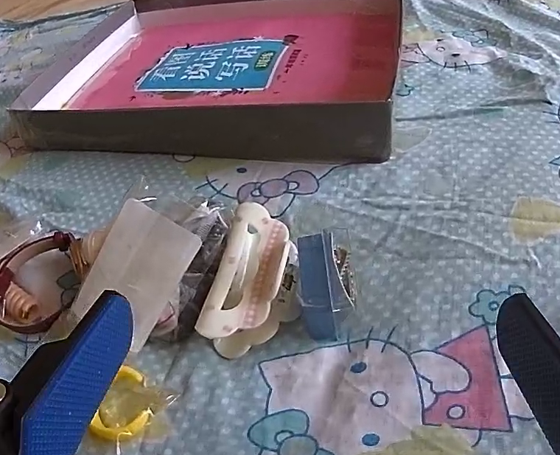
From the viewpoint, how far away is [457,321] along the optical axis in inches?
7.62

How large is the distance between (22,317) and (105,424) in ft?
0.30

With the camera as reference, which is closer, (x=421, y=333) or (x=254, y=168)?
(x=421, y=333)

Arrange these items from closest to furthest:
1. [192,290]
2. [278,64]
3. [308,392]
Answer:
[308,392] < [192,290] < [278,64]

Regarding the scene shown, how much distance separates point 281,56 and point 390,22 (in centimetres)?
11.6

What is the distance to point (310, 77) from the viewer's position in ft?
1.08

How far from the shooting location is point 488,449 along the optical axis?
15.3 cm

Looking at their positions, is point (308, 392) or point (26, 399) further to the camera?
point (308, 392)

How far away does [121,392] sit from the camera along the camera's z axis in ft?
0.67

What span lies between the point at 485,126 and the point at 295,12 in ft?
0.81

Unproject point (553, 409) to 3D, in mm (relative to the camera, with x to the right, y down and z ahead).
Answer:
(56, 41, 77)

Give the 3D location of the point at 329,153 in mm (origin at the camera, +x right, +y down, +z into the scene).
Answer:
(29, -45, 268)

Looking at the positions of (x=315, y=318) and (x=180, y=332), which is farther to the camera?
(x=180, y=332)

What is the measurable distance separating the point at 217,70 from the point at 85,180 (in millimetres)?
144

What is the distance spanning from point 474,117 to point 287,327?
182mm

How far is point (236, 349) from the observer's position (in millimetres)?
212

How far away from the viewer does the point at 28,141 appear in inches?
13.15

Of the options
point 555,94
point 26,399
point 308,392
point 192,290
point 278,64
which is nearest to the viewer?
point 26,399

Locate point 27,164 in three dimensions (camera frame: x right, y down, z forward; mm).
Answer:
(-208, -46, 328)

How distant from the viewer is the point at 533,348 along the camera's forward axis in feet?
0.29

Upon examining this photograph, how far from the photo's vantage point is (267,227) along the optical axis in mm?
227

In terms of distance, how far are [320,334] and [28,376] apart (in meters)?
0.14

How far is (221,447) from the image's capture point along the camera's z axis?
0.18 metres
